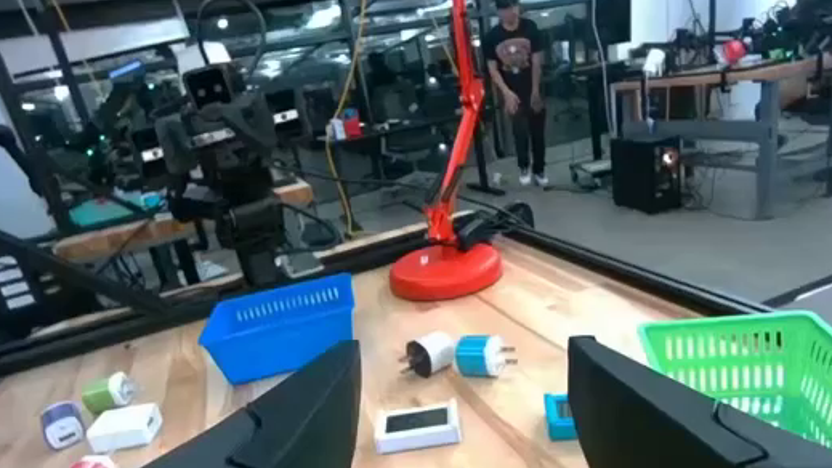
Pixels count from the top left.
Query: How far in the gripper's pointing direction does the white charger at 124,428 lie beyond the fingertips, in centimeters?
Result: 27.1 centimeters
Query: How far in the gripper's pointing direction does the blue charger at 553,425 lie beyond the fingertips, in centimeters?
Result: 20.4 centimeters
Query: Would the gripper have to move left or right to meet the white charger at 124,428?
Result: left
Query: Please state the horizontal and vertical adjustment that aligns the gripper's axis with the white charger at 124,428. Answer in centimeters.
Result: left 26.7 centimeters; down 22.0 centimeters
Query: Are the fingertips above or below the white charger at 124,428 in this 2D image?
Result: above
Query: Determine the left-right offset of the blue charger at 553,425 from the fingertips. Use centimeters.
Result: right 7.8 centimeters
